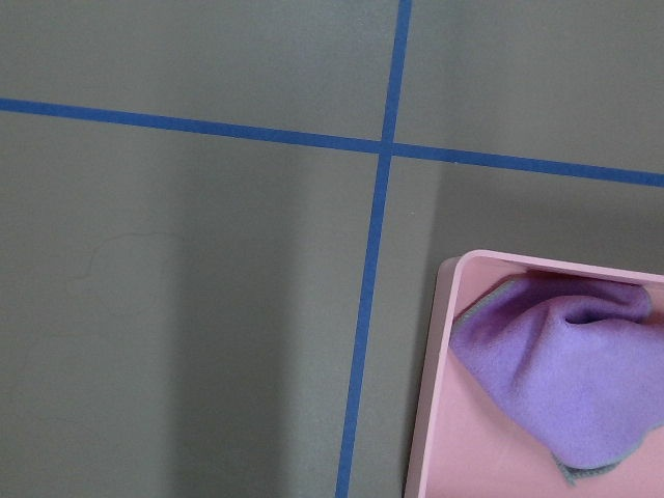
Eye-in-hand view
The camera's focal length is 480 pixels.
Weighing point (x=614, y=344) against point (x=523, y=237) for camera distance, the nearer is point (x=614, y=344).
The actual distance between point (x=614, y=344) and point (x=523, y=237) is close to 10.4 cm.
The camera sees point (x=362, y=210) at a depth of 38.5 cm.
